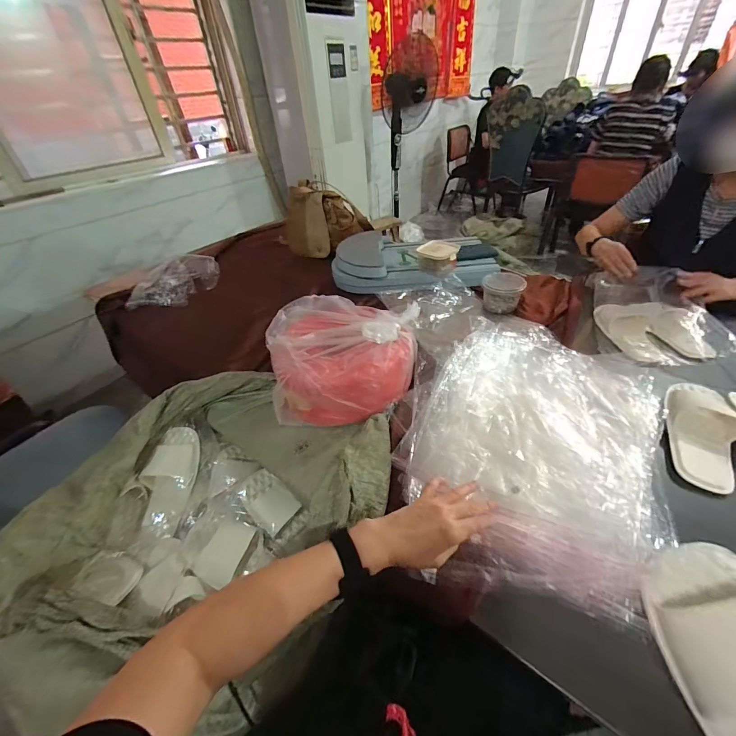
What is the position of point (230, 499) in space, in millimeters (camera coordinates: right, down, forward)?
(-258, 247, 637)

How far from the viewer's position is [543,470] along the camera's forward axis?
521mm

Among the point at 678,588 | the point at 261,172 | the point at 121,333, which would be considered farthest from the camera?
the point at 261,172

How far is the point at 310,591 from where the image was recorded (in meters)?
0.36

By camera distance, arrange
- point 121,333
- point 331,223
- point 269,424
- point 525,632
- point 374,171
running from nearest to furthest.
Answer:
point 525,632, point 269,424, point 121,333, point 331,223, point 374,171

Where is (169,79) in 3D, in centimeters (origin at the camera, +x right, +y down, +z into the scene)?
(-95.9, -139.4, 163.6)

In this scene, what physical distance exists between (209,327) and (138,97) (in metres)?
1.22

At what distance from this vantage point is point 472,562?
46.1 centimetres

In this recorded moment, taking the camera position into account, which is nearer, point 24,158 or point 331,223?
point 331,223

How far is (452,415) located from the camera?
0.60 meters

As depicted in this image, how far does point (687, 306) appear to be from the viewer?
812mm

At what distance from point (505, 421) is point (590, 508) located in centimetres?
17.2

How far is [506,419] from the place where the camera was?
0.59m

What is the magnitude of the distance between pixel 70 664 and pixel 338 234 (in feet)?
4.08

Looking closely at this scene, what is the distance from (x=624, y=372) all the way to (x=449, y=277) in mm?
521

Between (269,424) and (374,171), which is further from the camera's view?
(374,171)

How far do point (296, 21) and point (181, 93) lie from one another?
71.4cm

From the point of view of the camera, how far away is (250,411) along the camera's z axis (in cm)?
75.4

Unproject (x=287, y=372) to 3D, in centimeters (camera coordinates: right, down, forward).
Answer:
(-14.4, 0.8, 61.1)

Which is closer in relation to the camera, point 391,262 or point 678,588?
point 678,588

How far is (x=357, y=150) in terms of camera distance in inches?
75.42

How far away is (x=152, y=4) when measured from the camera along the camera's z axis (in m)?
1.49

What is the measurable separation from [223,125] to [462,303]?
183.2 cm
